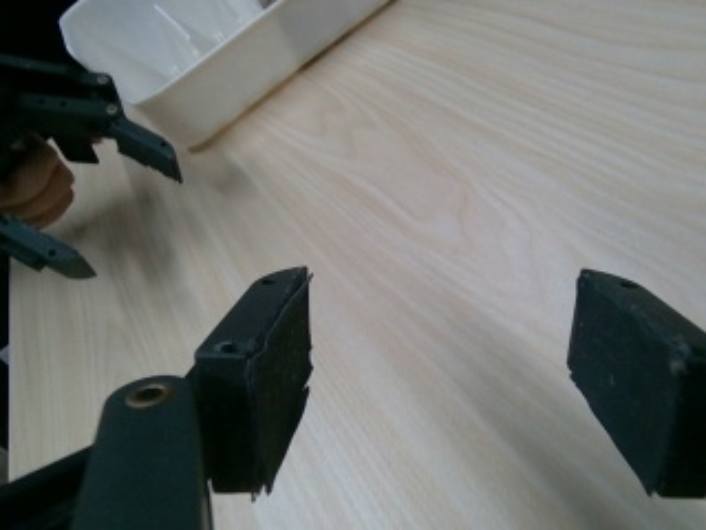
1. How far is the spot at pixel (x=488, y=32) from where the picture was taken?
Roughly 0.279m
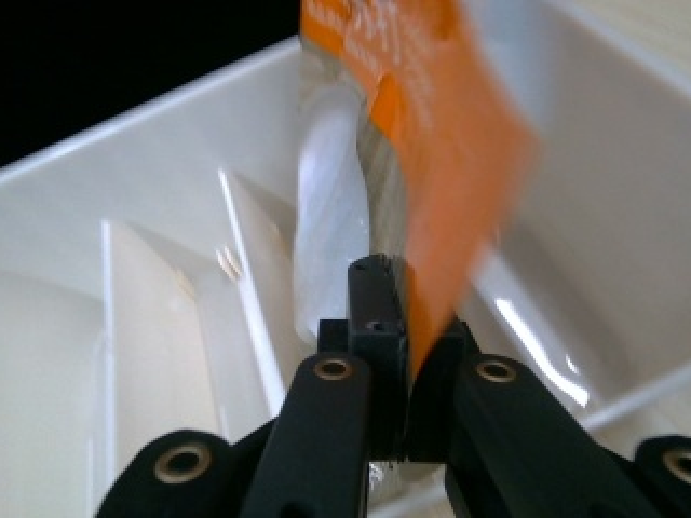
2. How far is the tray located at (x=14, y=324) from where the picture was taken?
Roughly 0.187m
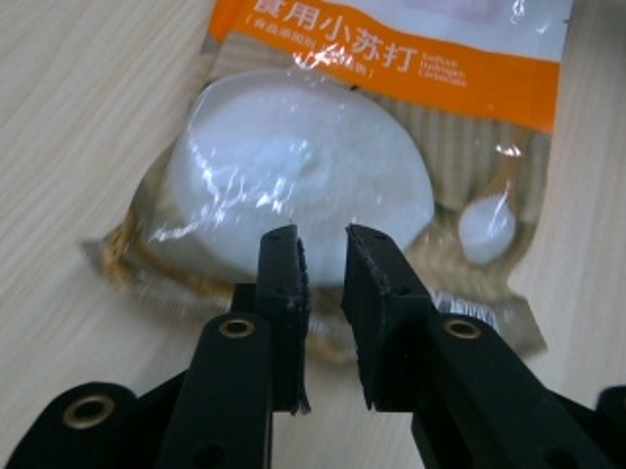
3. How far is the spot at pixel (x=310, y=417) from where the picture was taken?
Roughly 0.133m
